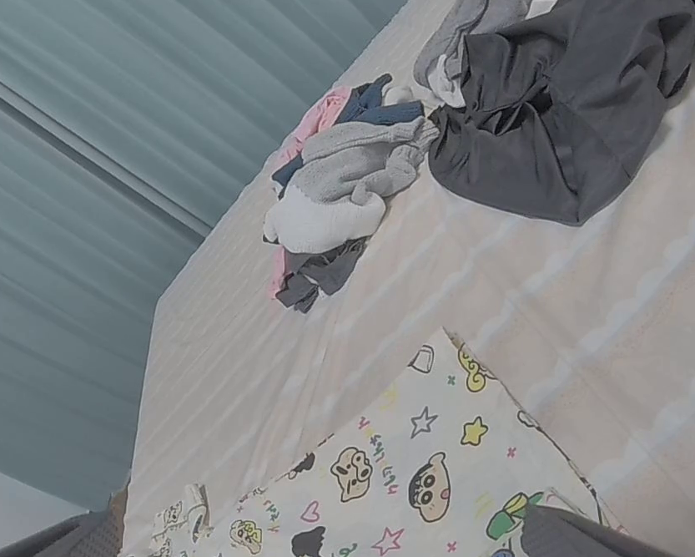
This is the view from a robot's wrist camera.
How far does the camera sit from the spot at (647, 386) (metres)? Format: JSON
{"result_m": 0.228}
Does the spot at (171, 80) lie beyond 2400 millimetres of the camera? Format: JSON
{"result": false}
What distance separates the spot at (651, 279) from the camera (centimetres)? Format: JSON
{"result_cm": 26.3}
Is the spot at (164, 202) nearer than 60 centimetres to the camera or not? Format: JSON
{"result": false}
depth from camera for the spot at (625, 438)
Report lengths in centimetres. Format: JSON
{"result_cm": 22.0}
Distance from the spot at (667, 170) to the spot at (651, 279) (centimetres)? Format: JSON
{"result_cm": 9.9}
